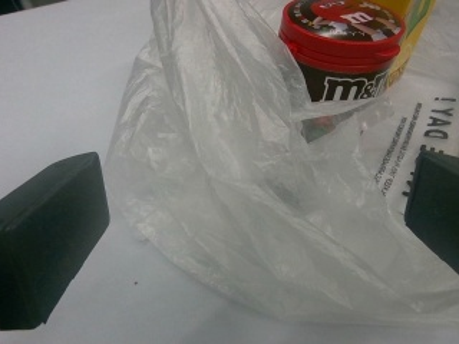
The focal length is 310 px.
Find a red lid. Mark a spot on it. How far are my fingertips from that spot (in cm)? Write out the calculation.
Where the fingertips would meet: pixel (249, 158), depth ≈ 10.8 cm
Red lid: pixel (342, 32), depth ≈ 15.0 cm
Forward = object depth − fingertip depth = 15.0 − 10.8 = 4.2 cm
Right of the fingertips ≈ 4.7 cm
Down from the fingertips ≈ -6.3 cm
Straight-line distance = √(forward² + right² + down²) = √(4.2² + 4.7² + (-6.3)²) = 8.9 cm
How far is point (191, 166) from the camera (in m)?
0.164
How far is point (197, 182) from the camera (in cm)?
16.6
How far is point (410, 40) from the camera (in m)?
0.231
